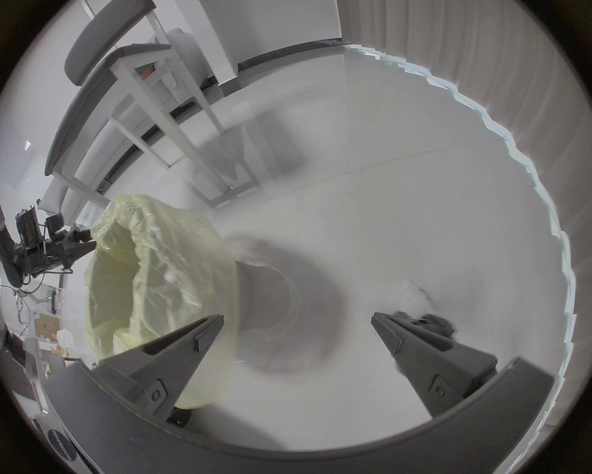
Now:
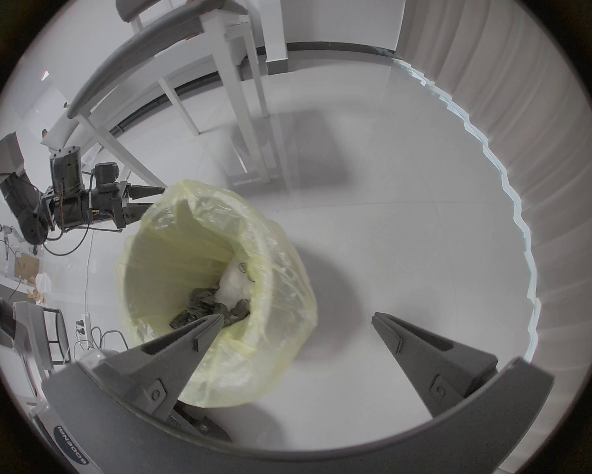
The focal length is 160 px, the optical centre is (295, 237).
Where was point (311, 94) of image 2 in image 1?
[264, 99]
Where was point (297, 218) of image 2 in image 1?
[257, 215]
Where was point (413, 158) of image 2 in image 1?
[375, 121]
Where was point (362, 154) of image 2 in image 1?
[317, 133]
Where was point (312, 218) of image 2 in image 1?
[272, 210]
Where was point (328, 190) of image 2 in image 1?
[285, 178]
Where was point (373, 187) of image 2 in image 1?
[333, 160]
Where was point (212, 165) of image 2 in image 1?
[182, 189]
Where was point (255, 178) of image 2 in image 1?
[216, 189]
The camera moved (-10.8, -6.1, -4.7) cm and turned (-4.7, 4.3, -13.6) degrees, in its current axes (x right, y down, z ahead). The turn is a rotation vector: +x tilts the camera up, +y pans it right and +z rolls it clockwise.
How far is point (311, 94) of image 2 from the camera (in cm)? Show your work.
Same point in image 1: (264, 99)
Lens distortion: too large to triangulate
Depth ≈ 61.9 cm
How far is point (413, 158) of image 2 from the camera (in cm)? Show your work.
Same point in image 1: (375, 121)
Lens distortion: too large to triangulate
Depth ≈ 46.0 cm
